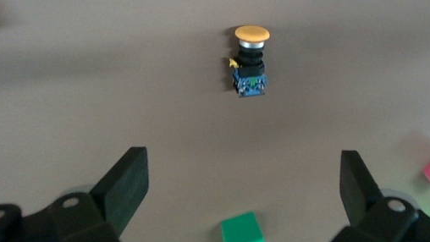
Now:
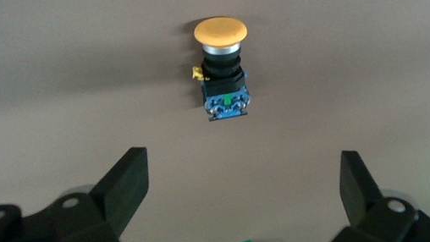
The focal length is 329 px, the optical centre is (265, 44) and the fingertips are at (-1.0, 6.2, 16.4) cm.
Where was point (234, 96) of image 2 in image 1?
[257, 79]
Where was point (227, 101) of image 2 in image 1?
[252, 82]
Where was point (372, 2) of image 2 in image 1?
[347, 20]
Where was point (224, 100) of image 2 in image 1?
[251, 82]
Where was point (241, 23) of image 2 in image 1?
[265, 29]
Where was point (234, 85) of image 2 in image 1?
[259, 71]
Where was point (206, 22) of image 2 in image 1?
[242, 27]
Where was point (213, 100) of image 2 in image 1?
[243, 81]
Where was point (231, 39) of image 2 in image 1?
[261, 37]
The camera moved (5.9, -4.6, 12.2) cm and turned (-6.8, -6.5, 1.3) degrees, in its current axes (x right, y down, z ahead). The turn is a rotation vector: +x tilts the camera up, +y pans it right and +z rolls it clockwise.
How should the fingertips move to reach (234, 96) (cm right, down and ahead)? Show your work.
Match in image 1: (257, 79)
Lens distortion: small
Corrected for the turn = (257, 79) rotated by (6.8, 6.5, -1.3) degrees = (295, 40)
Disparity in x = 295 − 234 = 61 px
Pixels from centre = 295 − 265 = 30 px
Depth = (focal length × move right − pixels from centre × move ahead) ÷ disparity = (329 × 5.9 − 30 × 12.2) ÷ 61 = (1941.1 − 366) ÷ 61 = 1575.1 ÷ 61 = 25.8 cm
Right of the camera = (x − centre x) × depth ÷ focal length = (234 − 265) × 25.8 ÷ 329 = -2.4 cm
Down from the camera = (y − centre y) × depth ÷ focal length = (96 − 44) × 25.8 ÷ 329 = 4.1 cm
From the fingertips = (right, down, depth) − fingertips = (-2.4, 4.1, 25.8) − (-1.0, 6.2, 16.4) = (-1.4, -2.1, 9.4) cm
Between the fingers? no
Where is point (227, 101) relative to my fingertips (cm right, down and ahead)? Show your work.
Match in image 1: (252, 82)
Lens distortion: small
Corrected for the turn = (252, 82) rotated by (6.8, 6.5, -1.3) degrees = (290, 43)
Disparity in x = 290 − 227 = 63 px
Pixels from centre = 290 − 265 = 25 px
Depth = (focal length × move right − pixels from centre × move ahead) ÷ disparity = (329 × 5.9 − 25 × 12.2) ÷ 63 = (1941.1 − 305) ÷ 63 = 1636.1 ÷ 63 = 26.0 cm
Right of the camera = (x − centre x) × depth ÷ focal length = (227 − 265) × 26.0 ÷ 329 = -3.0 cm
Down from the camera = (y − centre y) × depth ÷ focal length = (101 − 44) × 26.0 ÷ 329 = 4.5 cm
From the fingertips = (right, down, depth) − fingertips = (-3.0, 4.5, 26.0) − (-1.0, 6.2, 16.4) = (-2.0, -1.7, 9.6) cm
Between the fingers? no
